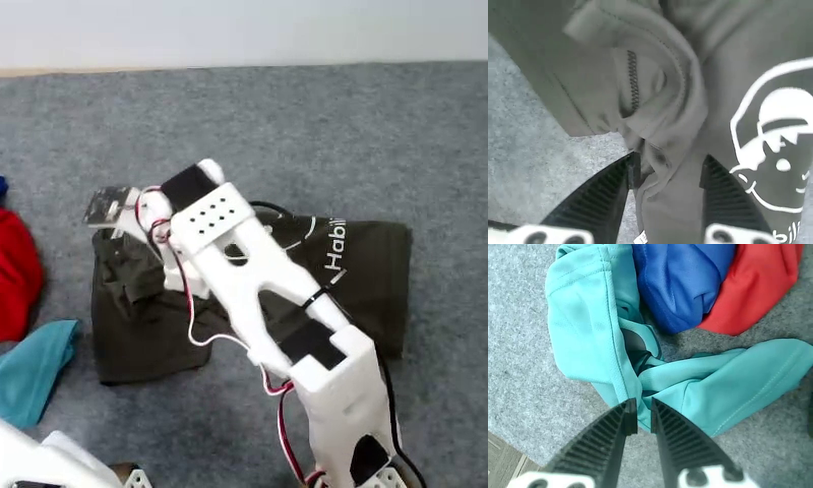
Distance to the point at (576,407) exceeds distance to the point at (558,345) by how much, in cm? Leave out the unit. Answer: 6.1
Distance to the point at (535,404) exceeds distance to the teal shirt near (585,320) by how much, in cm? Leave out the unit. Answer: 8.4
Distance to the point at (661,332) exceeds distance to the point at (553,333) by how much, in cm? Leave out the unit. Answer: 3.6
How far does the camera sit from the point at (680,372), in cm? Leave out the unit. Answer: 19.3
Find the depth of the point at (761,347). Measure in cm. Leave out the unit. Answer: 18.1
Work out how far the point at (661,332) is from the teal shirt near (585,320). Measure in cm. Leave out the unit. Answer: 8.0
